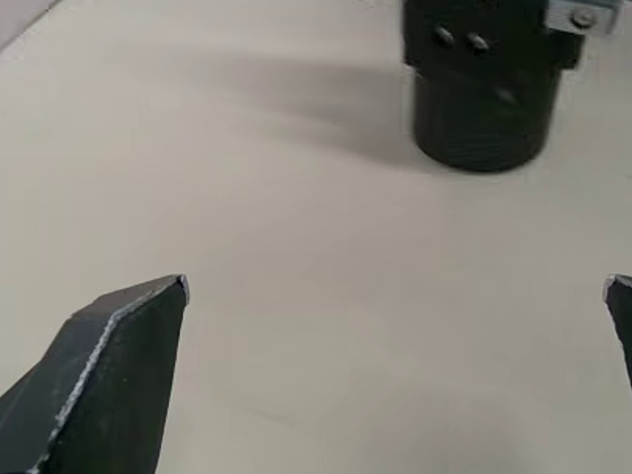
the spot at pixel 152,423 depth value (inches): 3.3
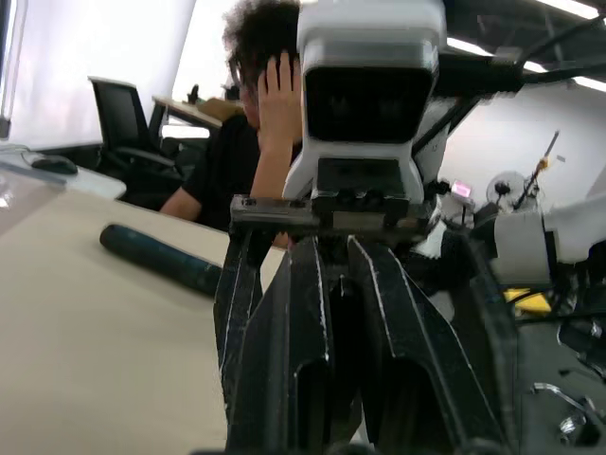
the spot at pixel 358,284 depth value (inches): 3.0
